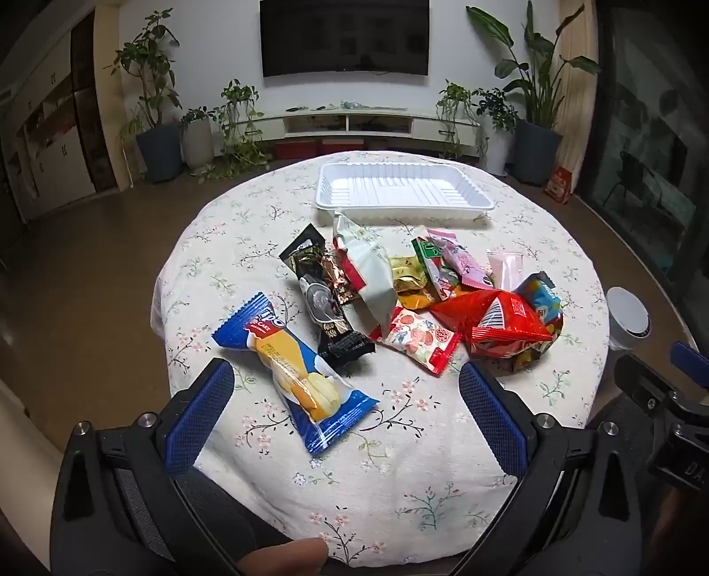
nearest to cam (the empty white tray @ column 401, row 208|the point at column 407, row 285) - The point at column 407, row 285.
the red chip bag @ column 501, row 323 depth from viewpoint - 7 in.
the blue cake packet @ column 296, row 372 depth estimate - 8 in.
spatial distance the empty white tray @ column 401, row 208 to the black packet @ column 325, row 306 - 9 in.
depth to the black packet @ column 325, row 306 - 9 in.
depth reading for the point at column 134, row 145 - 81 in.
